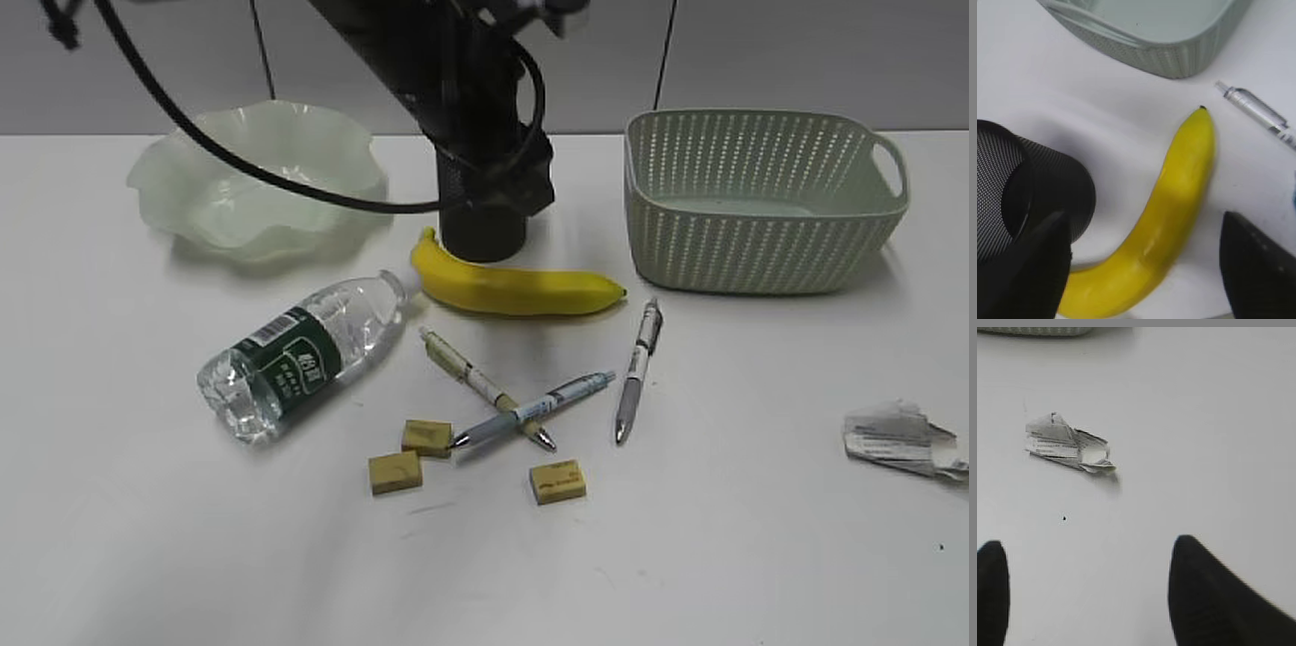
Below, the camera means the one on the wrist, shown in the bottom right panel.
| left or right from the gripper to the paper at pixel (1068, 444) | left |
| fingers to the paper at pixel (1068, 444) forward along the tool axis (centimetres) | 26 |
